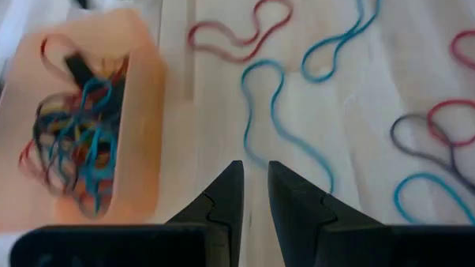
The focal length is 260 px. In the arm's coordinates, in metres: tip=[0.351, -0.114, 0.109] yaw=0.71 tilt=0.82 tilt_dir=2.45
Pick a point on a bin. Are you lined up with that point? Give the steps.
Bin: at (139, 101)
Spot straight below the gripper: (270, 207)
Error right in the picture: about -0.097 m
Error up in the picture: about 0.078 m
Picture right, in the arm's axes = (cos(yaw), sin(yaw)) = (cos(0.71), sin(0.71)) = (0.758, 0.652)
Picture up, in the arm's axes = (-sin(yaw), cos(yaw)) = (-0.652, 0.758)
Move = error right * picture right + error up * picture up = -0.097 * (0.758, 0.652) + 0.078 * (-0.652, 0.758) = (-0.124, -0.004) m
New position = tip + move = (0.351, -0.114) + (-0.124, -0.004) = (0.227, -0.118) m
Distance to move = sqrt((-0.124)^2 + (-0.004)^2) = 0.124 m
Lined up (within 0.02 m)? 0.124 >= 0.02, so no
